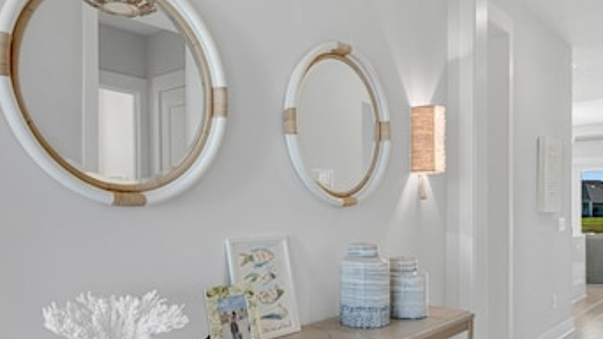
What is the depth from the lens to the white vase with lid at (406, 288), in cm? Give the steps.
Opposite edges: (407, 257), (409, 320)
Real size parallel to the image plane ≈ 24.8 cm
Size in pixels = √((409 - 407)² + (320 - 257)²) = 63 px
Focal length ≈ 530 px
Depth = focal length × real size / size in pixels = 530 × 24.8 / 63 = 208.6 cm
